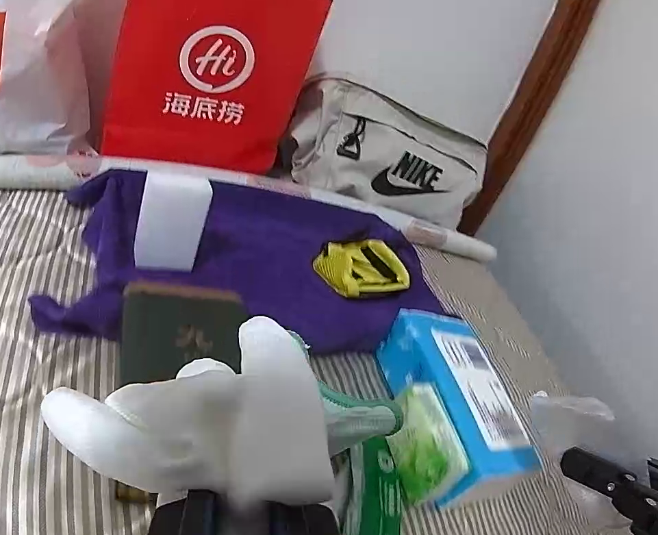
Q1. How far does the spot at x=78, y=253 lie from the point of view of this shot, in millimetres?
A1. 321 millimetres.

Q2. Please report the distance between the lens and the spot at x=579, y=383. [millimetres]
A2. 652 millimetres.

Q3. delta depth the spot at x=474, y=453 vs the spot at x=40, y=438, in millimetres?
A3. 71 millimetres.

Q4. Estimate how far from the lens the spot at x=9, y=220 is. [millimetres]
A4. 316 millimetres.

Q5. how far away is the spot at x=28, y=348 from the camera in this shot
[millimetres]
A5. 229 millimetres.

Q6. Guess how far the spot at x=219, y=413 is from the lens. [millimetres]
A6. 92 millimetres.

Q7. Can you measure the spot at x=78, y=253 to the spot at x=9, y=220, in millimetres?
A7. 90 millimetres.

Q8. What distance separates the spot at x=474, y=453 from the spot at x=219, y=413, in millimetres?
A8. 227 millimetres.

